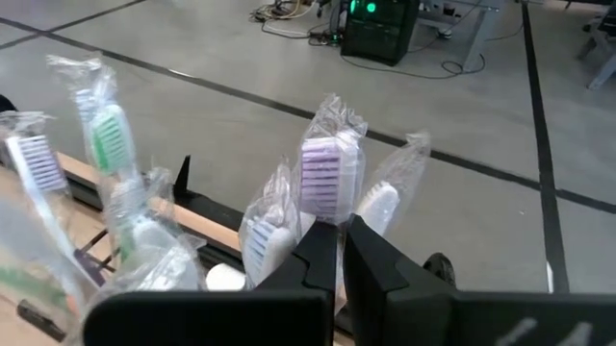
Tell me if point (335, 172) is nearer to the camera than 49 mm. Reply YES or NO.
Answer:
NO
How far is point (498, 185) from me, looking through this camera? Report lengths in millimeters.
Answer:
Approximately 1617 mm.
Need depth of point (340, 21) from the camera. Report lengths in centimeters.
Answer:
Its depth is about 263.5 cm.
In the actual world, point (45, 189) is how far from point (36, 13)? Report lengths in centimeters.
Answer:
Just about 364.4 cm.
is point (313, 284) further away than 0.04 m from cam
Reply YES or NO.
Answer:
YES
